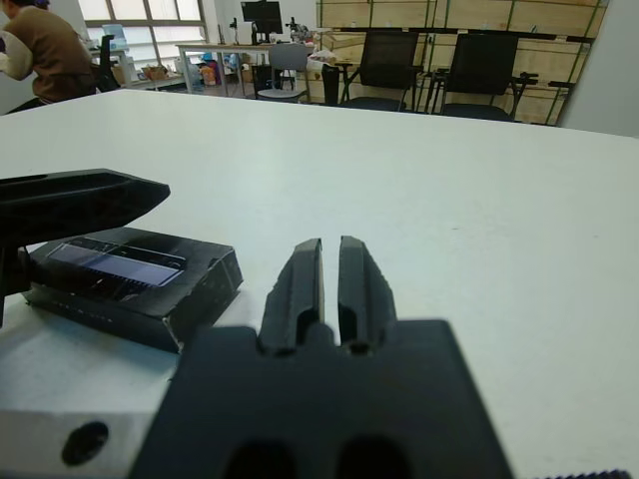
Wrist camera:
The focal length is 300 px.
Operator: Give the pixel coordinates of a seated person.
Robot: (35, 51)
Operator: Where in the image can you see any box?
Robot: (151, 310)
